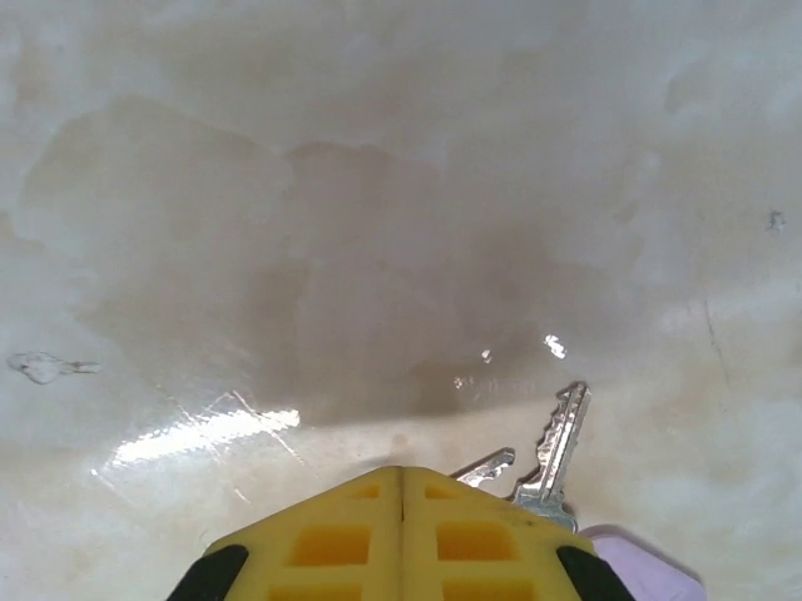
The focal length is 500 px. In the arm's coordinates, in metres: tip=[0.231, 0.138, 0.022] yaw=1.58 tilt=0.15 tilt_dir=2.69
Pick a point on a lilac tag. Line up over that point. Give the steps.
Lilac tag: at (639, 566)
Spot straight below the gripper: (398, 438)
Gap right in the image ≈ 0.063 m
Gap up in the image ≈ -0.042 m
Image right, in the arm's axes = (cos(yaw), sin(yaw)) = (cos(1.58), sin(1.58)) = (-0.009, 1.000)
Image up, in the arm's axes = (-sin(yaw), cos(yaw)) = (-1.000, -0.009)
Move = gap right · image right + gap up · image up = 0.063 · (-0.009, 1.000) + (-0.042) · (-1.000, -0.009) = (0.041, 0.063) m
New position = tip + move = (0.231, 0.138) + (0.041, 0.063) = (0.272, 0.201) m
Length of the move = √(0.041² + 0.063²) = 0.075 m
Lined up to begin with (within 0.02 m)? 0.075 ≥ 0.02, so no
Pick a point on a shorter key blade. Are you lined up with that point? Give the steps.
Shorter key blade: at (486, 467)
Spot straight below the gripper: (398, 438)
Gap right in the image ≈ 0.020 m
Gap up in the image ≈ -0.009 m
Image right, in the arm's axes = (cos(yaw), sin(yaw)) = (cos(1.58), sin(1.58)) = (-0.009, 1.000)
Image up, in the arm's axes = (-sin(yaw), cos(yaw)) = (-1.000, -0.009)
Move = gap right · image right + gap up · image up = 0.020 · (-0.009, 1.000) + (-0.009) · (-1.000, -0.009) = (0.009, 0.020) m
New position = tip + move = (0.231, 0.138) + (0.009, 0.020) = (0.240, 0.158) m
Length of the move = √(0.009² + 0.020²) = 0.022 m
Lined up (within 0.02 m)? 0.022 ≥ 0.02, so no
